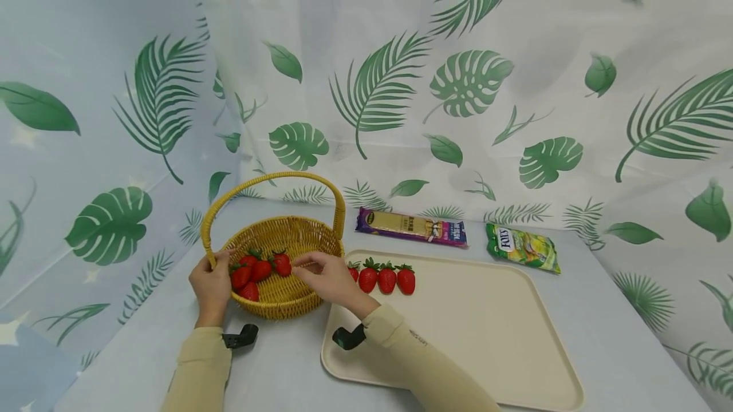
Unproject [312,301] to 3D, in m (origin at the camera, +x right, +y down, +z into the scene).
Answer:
(-0.084, 0.207, 0.542)

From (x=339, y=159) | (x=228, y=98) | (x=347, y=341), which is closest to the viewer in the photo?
(x=347, y=341)

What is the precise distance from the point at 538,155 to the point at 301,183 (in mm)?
578

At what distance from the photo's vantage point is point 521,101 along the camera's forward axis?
54.4 cm

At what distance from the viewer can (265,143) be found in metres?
0.675

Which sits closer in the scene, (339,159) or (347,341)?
(347,341)

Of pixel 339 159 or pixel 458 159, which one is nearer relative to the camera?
pixel 458 159

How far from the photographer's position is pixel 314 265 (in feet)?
1.587

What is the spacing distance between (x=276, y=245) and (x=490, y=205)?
57.3 cm

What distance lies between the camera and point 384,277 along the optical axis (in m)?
0.589

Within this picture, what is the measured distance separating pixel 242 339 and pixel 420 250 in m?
0.429

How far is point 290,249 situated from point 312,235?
6.6 cm

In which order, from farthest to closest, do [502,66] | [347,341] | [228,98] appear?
[228,98] → [502,66] → [347,341]

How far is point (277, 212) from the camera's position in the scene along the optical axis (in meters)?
0.864

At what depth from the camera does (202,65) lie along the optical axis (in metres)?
0.486

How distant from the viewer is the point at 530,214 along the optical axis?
744 mm

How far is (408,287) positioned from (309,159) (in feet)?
1.378

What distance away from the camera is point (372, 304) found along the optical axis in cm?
43.8

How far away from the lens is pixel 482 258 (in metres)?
0.669

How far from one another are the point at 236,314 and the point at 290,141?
0.438 meters

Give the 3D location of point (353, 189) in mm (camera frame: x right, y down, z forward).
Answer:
(-4, -54, 779)

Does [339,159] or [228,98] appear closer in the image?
[228,98]

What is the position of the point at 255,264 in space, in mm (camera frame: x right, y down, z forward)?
(-217, 141, 598)
